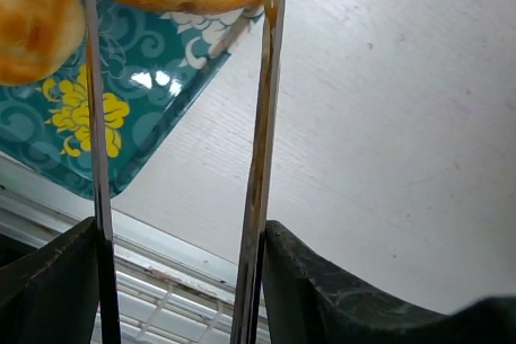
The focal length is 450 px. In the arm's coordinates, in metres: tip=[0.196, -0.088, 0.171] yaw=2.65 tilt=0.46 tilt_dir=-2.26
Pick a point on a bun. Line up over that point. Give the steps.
Bun: pixel (7, 0)
Going straight down, the gripper lands at: (168, 103)
Gap right in the image ≈ -0.079 m
Gap up in the image ≈ 0.068 m
Image right, in the arm's axes = (cos(yaw), sin(yaw)) = (cos(2.65), sin(2.65)) = (-0.882, 0.472)
Image up, in the arm's axes = (-sin(yaw), cos(yaw)) = (-0.472, -0.882)
Move = gap right × image right + gap up × image up = -0.079 × (-0.882, 0.472) + 0.068 × (-0.472, -0.882) = (0.038, -0.097) m
New position = tip + move = (0.196, -0.088) + (0.038, -0.097) = (0.234, -0.185) m
Length of the move = √(0.038² + (-0.097)²) = 0.104 m
Lined up before the move (within 0.02 m)? 0.104 ≥ 0.02, so no
